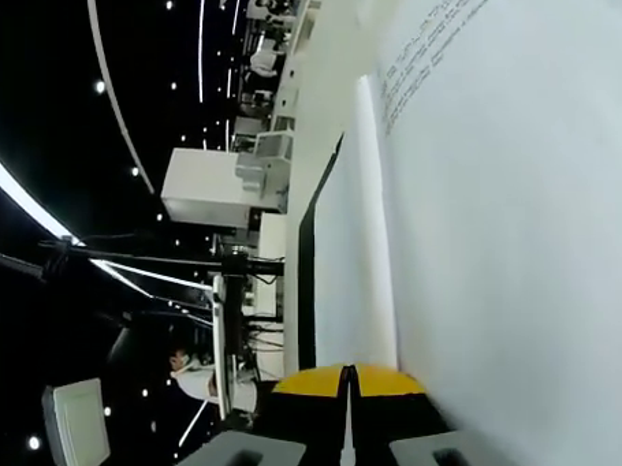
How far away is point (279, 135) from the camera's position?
3033mm

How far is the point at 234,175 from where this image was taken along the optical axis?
14.041 ft

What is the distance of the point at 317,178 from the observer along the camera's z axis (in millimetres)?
345

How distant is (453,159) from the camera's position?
3.04 inches

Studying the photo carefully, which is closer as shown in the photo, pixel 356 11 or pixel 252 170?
pixel 356 11

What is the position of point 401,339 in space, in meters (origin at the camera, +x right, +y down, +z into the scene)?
(0.033, 0.039, 0.097)

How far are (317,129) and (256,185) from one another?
375.1cm

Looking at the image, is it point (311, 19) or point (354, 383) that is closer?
point (354, 383)

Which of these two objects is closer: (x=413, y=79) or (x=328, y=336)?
(x=413, y=79)

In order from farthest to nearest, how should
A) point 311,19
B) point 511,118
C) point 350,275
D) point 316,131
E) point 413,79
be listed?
point 311,19
point 316,131
point 350,275
point 413,79
point 511,118

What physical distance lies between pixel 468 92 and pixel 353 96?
0.184 m

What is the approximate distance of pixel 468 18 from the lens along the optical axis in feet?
0.221

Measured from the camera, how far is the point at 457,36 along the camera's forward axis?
74 millimetres

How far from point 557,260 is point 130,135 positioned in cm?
421.6

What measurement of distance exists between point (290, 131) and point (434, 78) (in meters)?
3.072

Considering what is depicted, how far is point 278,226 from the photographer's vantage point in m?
2.078

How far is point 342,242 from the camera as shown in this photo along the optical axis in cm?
20.2

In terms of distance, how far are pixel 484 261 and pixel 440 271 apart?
0.018 meters

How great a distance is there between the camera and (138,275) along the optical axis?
50.7 centimetres

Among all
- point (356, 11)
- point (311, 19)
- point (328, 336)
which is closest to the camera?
point (328, 336)

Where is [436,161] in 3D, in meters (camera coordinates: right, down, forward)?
(0.040, -0.024, 0.086)

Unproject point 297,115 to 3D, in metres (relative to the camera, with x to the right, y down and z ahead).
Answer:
(-0.041, -0.306, 0.710)

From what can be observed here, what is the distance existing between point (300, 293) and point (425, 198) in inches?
12.20
